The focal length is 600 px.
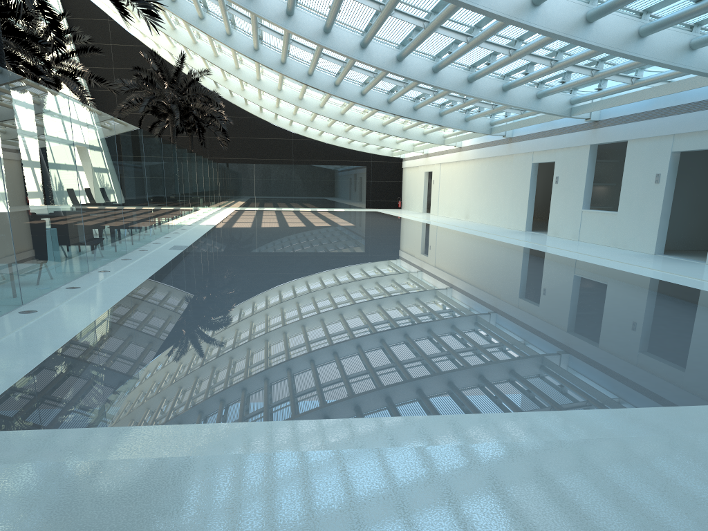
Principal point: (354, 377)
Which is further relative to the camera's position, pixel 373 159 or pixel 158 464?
pixel 373 159

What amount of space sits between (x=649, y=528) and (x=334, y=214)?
31.1 metres

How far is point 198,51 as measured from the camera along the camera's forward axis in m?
25.1

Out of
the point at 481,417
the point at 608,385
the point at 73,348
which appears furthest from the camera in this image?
the point at 73,348

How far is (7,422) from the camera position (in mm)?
3843

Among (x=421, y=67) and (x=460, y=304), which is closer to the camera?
(x=460, y=304)

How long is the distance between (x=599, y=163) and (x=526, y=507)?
18492mm

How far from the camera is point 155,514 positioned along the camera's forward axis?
272 cm

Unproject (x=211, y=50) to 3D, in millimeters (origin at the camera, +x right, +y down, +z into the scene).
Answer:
(-5932, -13675, 25167)

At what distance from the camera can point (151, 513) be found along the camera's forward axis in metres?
2.73

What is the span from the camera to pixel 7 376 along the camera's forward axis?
4730 mm

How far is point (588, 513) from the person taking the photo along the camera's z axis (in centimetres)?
279

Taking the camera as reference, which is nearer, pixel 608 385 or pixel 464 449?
pixel 464 449

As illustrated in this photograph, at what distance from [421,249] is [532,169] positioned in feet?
26.5

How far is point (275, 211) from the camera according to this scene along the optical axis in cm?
3441

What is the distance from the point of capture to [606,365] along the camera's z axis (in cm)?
531

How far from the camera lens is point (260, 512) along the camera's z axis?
9.02ft

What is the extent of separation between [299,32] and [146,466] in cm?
1448

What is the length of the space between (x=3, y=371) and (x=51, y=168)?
4.68 metres

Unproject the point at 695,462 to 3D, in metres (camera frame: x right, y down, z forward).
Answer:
(1.89, 0.47, 3.32)

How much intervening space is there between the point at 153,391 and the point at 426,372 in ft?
7.12

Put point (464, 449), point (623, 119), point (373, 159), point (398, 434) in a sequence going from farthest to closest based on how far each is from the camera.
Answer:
point (373, 159) > point (623, 119) > point (398, 434) > point (464, 449)

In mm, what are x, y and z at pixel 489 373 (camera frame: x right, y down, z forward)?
(1125, -33, 5016)
